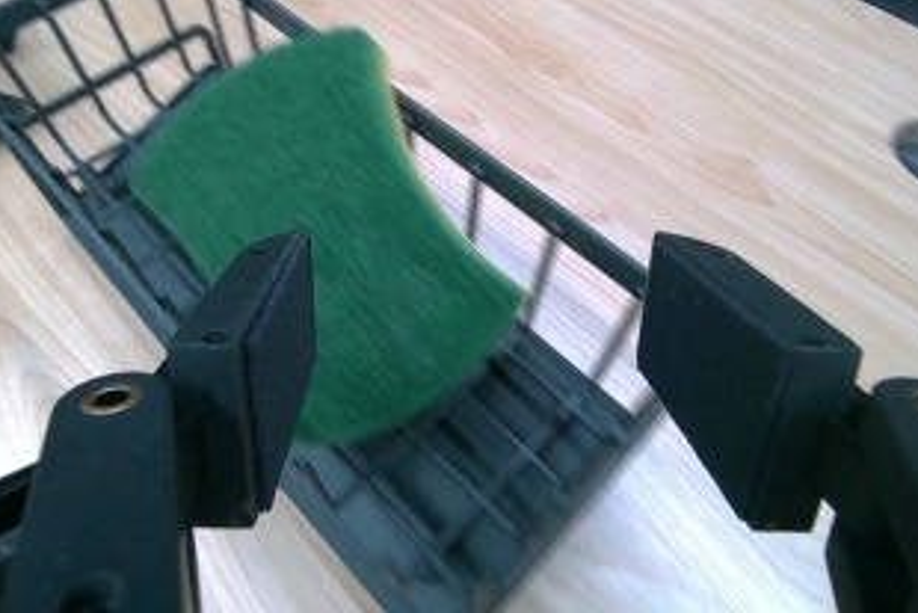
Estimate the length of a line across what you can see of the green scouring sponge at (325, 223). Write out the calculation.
Actual size ~ 9.9 cm
Edges: (227, 76), (440, 396)
Size in pixels = sqrt((440 - 227)**2 + (396 - 76)**2) = 384 px
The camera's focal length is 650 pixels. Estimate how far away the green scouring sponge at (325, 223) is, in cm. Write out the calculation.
Distance = focal length * actual size / size in pixels = 650 * 9.9 / 384 = 16.8 cm
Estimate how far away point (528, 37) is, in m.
0.357
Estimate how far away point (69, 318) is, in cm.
26.1
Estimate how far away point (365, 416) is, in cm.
15.8
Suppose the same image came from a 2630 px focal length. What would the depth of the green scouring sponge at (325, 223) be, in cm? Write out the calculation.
Distance = focal length * actual size / size in pixels = 2630 * 9.9 / 384 = 67.8 cm
